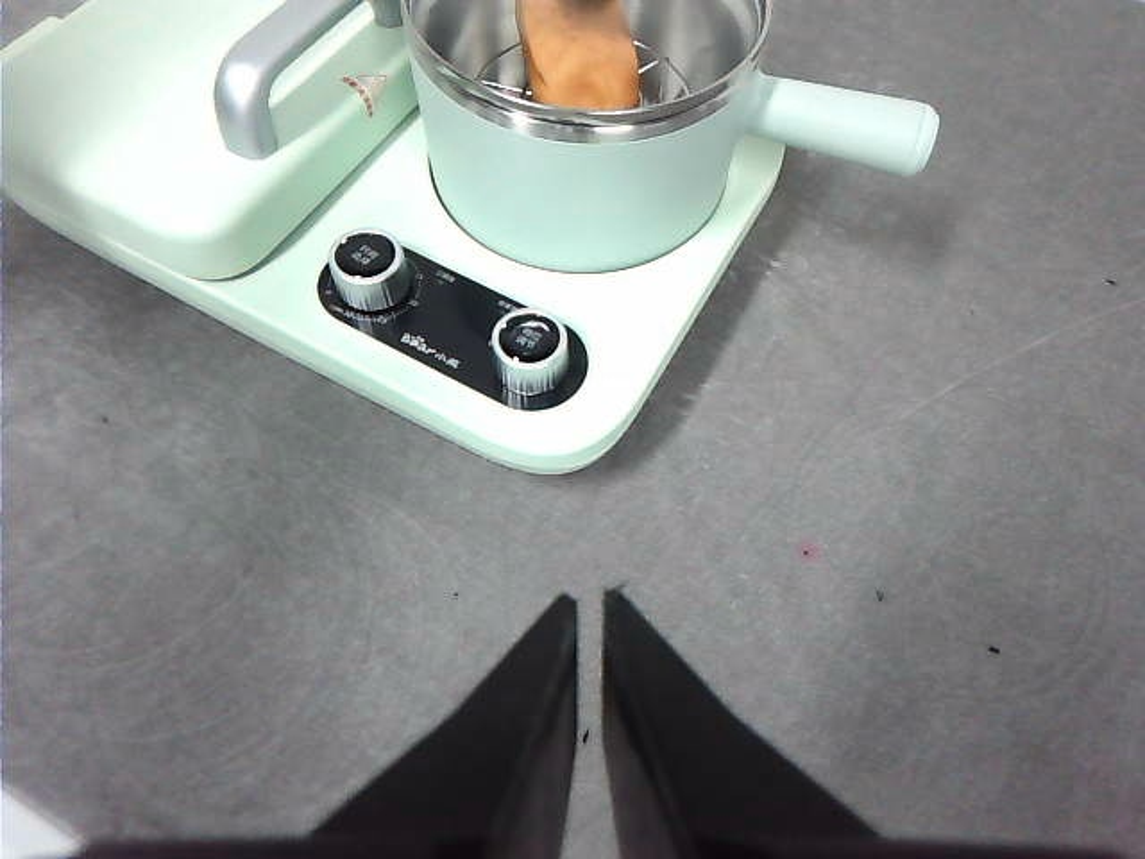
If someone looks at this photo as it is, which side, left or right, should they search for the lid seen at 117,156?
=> left
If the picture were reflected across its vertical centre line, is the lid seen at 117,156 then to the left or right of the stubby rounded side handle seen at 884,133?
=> right
